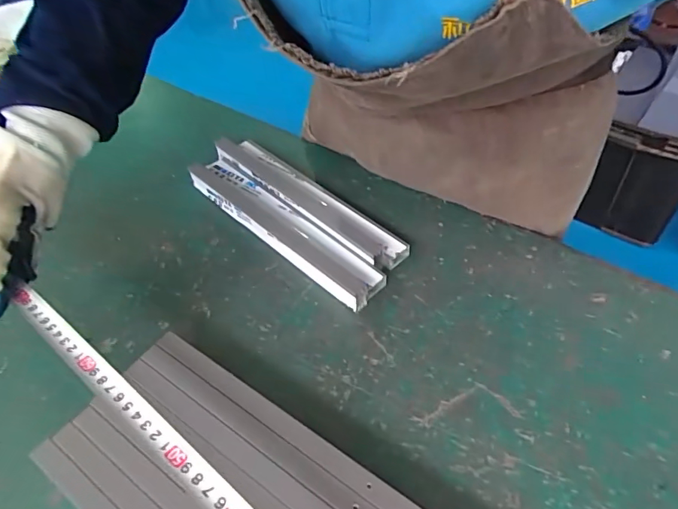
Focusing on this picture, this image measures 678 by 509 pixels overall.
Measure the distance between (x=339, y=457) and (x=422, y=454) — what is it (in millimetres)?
64

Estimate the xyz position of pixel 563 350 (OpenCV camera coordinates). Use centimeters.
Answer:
(18.6, 7.9, 38.0)

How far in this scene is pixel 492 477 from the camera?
0.316 meters

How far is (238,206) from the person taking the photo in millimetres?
493

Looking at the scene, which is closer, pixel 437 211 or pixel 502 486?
pixel 502 486

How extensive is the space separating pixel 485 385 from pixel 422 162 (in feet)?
0.691

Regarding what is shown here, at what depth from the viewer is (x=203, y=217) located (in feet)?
1.696

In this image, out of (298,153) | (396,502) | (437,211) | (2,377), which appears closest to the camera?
(396,502)

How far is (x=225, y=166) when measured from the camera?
1.806 ft

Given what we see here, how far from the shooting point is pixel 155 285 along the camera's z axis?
44.7 centimetres

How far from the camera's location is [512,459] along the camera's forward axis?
323mm

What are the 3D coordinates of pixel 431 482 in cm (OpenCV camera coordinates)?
(6.4, 15.7, 31.5)

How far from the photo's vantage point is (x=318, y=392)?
1.195ft

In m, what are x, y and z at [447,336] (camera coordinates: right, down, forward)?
(0.093, 0.070, 0.393)

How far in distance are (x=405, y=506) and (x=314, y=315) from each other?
17.5cm

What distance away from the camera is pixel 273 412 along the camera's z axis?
0.330m

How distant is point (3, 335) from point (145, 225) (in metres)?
0.175

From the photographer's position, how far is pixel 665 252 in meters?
1.480

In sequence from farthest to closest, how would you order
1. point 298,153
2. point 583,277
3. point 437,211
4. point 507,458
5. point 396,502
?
point 298,153
point 437,211
point 583,277
point 507,458
point 396,502

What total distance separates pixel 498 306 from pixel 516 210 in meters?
0.106

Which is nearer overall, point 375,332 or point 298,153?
point 375,332

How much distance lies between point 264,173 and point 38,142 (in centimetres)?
22.6

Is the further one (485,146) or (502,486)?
(485,146)
